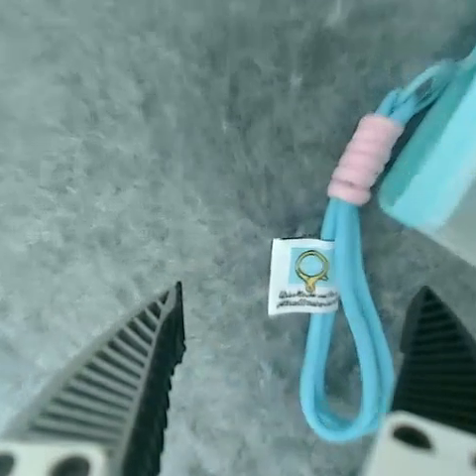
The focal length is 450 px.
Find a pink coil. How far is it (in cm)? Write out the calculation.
Location: (366, 156)
Edges: (344, 200), (384, 117)
Size in pixels = sqrt((384 - 344)^2 + (200 - 117)^2) = 92 px
True size: about 3.1 cm
Depth = focal length * true size / size in pixels = 450 * 3.1 / 92 = 15.2 cm
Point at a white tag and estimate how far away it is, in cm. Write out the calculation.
Location: (301, 287)
Edges: (269, 277), (333, 275)
Size in pixels = sqrt((333 - 269)^2 + (277 - 275)^2) = 64 px
True size: about 2.4 cm
Depth = focal length * true size / size in pixels = 450 * 2.4 / 64 = 16.9 cm
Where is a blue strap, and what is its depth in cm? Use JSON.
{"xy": [401, 104], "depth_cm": 15.6}
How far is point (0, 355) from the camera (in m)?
0.18
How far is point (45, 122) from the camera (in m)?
0.16
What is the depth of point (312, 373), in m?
0.17
